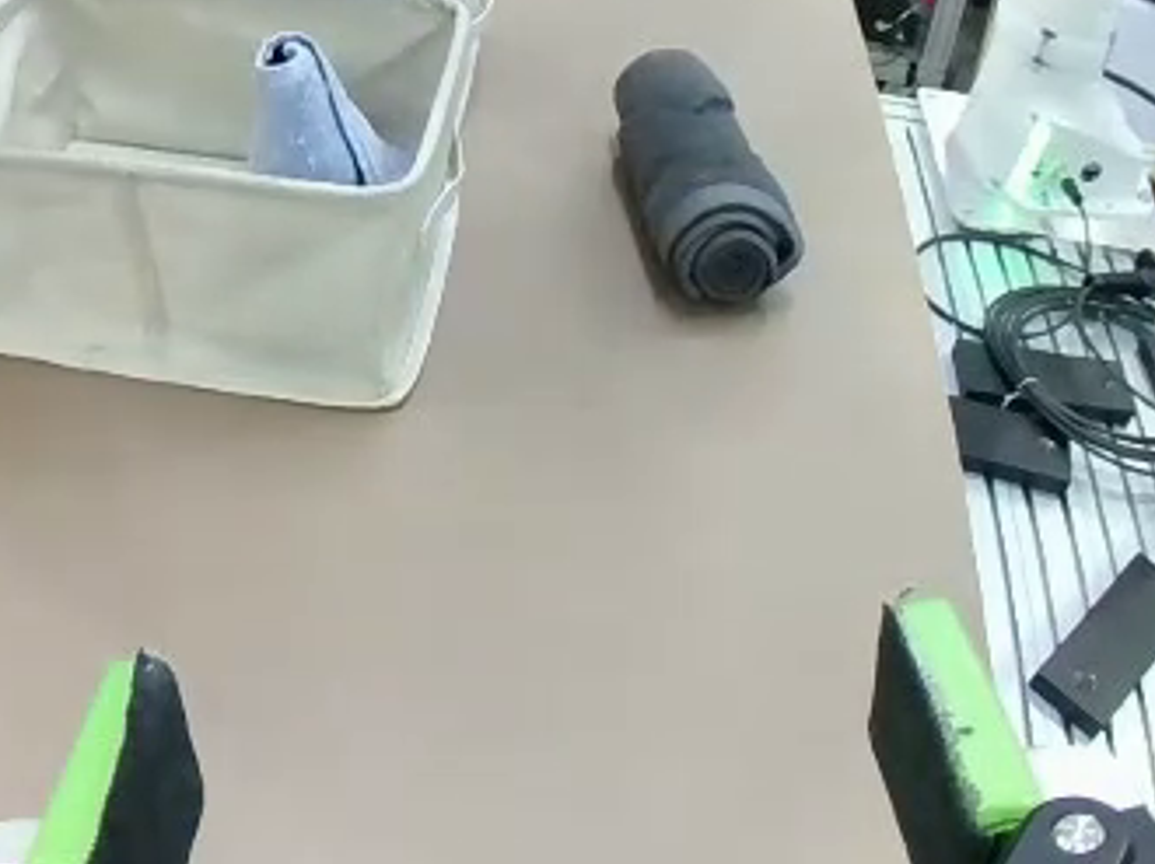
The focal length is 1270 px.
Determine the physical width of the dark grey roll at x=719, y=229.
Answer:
8.1 centimeters.
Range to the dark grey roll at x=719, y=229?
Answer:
70.1 centimeters.
